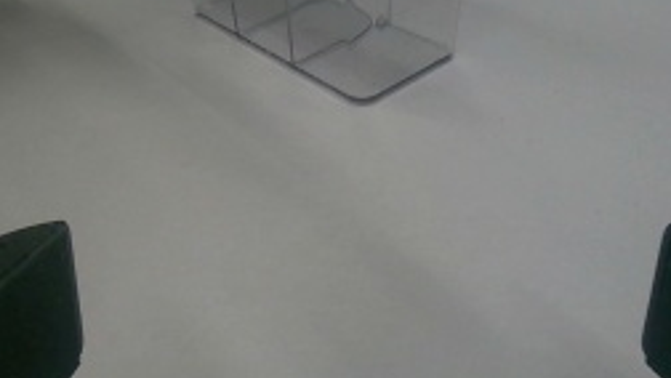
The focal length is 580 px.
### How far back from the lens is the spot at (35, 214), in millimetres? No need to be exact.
185 millimetres.

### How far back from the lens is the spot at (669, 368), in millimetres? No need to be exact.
82 millimetres.

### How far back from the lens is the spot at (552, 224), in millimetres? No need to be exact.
181 millimetres.

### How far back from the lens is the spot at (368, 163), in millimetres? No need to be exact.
204 millimetres.

